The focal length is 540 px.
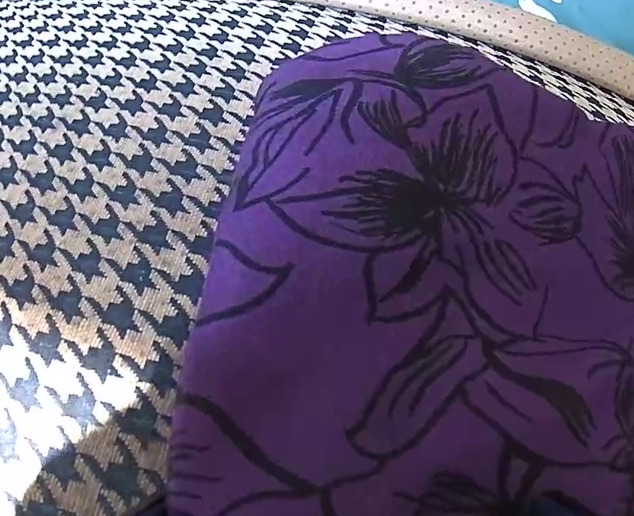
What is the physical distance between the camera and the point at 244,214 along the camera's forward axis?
16.8cm

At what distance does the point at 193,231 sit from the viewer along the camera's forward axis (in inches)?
9.83

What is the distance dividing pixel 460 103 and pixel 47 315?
7.52 inches

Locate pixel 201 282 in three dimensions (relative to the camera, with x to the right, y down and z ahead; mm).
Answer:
(-50, 9, 231)

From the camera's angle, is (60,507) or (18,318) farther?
(18,318)

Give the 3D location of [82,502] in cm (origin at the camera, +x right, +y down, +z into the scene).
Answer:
(-8.4, 8.1, 16.3)

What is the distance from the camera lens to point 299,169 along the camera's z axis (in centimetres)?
18.1

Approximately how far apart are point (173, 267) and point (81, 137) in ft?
0.394

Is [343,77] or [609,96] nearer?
[343,77]

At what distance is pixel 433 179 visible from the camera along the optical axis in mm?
192

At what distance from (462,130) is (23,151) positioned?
0.780 ft

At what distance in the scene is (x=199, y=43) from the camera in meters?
0.368

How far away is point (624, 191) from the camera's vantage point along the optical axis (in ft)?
0.747

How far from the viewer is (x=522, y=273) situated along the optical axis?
18.6 centimetres

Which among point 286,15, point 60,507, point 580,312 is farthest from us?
point 286,15

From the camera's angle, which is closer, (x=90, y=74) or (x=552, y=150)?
(x=552, y=150)

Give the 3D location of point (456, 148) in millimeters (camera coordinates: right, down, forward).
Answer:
(52, -44, 202)

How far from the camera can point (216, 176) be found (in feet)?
0.909

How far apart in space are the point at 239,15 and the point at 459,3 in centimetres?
18.5

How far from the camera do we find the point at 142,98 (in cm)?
31.8

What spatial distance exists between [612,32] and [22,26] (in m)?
0.517

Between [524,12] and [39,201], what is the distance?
409 millimetres

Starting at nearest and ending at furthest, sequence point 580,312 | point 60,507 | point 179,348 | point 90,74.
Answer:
point 60,507, point 580,312, point 179,348, point 90,74
